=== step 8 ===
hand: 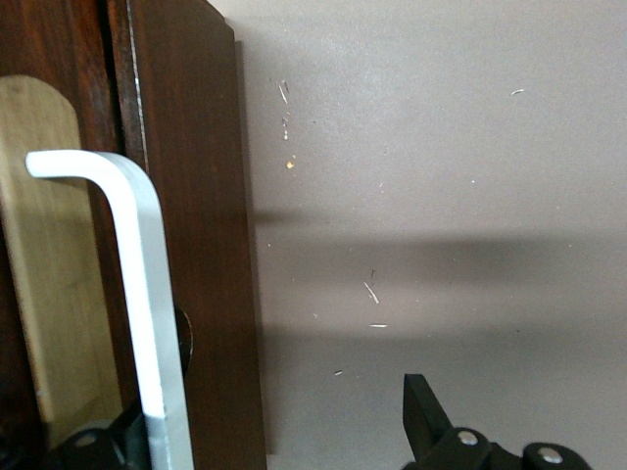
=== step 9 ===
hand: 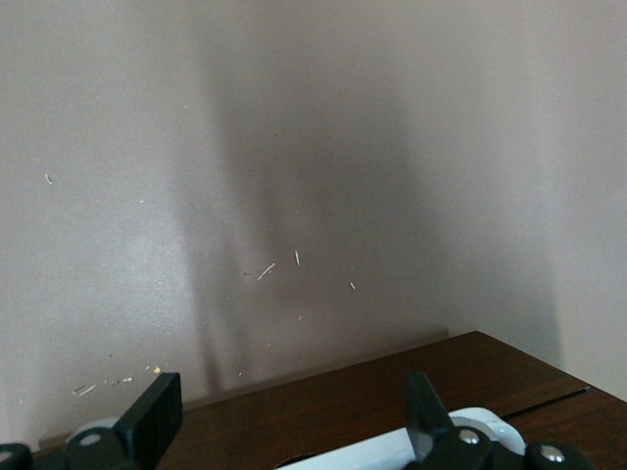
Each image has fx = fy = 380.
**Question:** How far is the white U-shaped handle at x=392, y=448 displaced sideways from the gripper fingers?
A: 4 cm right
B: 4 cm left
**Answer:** A

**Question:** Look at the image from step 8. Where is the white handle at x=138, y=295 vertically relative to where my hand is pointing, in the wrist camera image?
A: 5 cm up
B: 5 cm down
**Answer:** A

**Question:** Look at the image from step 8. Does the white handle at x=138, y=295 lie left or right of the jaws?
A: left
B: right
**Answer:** A

